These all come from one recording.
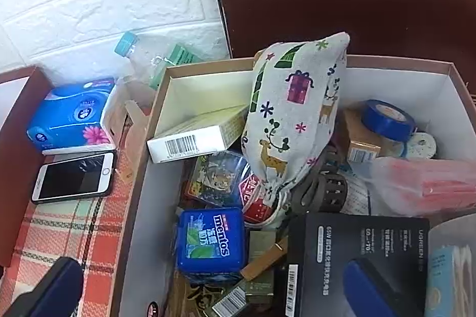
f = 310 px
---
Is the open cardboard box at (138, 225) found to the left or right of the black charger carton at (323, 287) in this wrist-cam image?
Left.
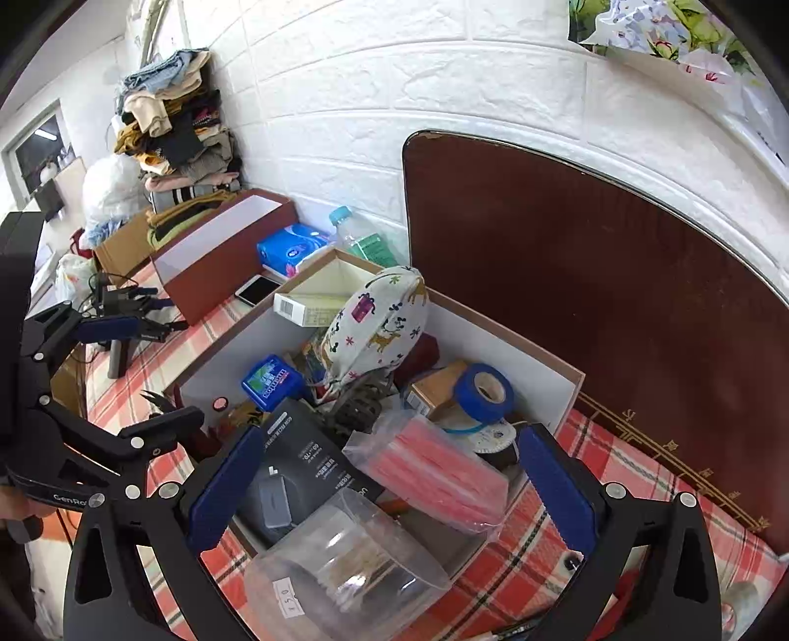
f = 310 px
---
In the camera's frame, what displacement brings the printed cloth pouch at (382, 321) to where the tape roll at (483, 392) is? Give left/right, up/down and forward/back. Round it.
9 cm to the right, 6 cm down, 3 cm forward.
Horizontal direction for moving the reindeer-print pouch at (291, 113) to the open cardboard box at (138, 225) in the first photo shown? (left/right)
Left.
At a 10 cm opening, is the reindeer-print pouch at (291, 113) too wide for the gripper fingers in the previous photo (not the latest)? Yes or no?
No.
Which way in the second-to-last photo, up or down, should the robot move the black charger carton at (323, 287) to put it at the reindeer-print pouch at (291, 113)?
Up.
